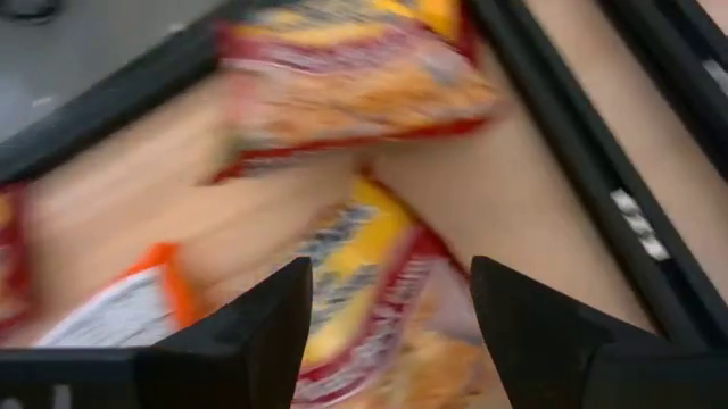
- distance, fingertips to the packet at column 142, row 308: 0.173 m
